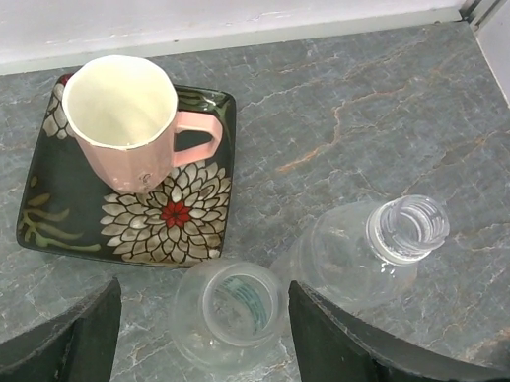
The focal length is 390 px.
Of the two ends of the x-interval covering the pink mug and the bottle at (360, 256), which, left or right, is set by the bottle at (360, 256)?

right

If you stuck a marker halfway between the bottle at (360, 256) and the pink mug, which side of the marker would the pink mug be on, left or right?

left

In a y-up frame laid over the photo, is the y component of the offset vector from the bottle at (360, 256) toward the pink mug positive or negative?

positive

